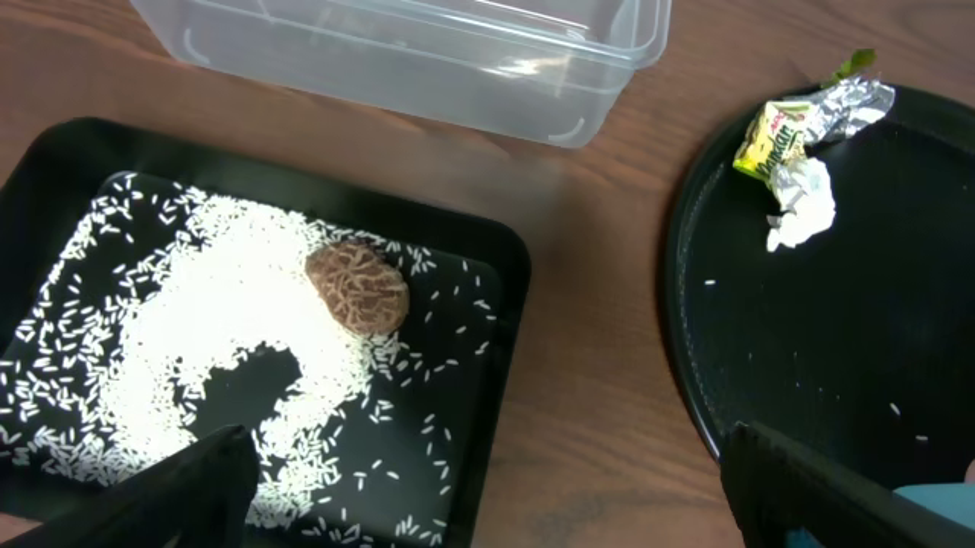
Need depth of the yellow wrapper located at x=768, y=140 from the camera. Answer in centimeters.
Approximately 32 centimeters

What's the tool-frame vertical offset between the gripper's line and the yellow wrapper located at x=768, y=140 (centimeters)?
Up 1 centimeter

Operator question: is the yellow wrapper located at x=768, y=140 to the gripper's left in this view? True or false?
False

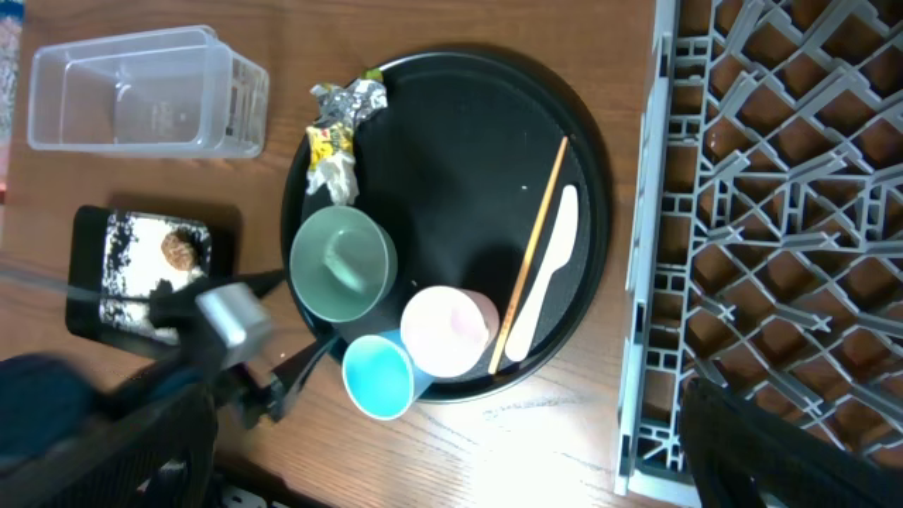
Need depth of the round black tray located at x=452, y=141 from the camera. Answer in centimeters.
Approximately 48 centimeters

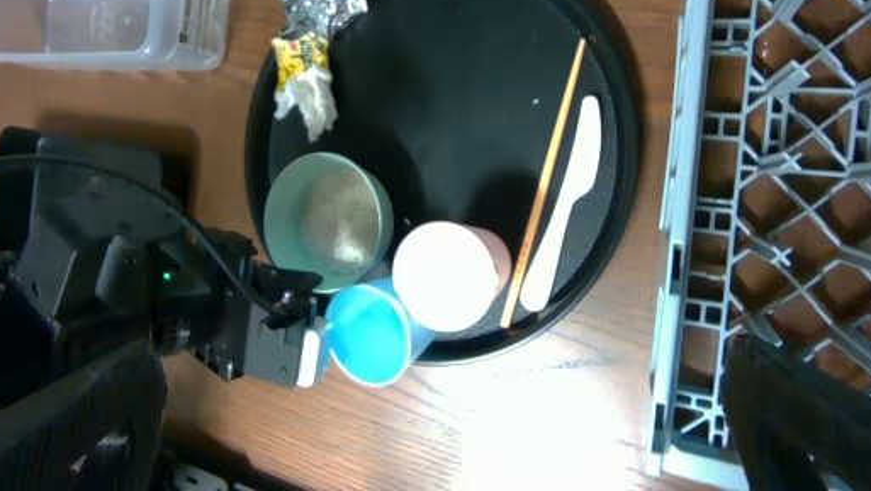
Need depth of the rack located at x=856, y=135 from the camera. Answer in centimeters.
Approximately 36 centimeters

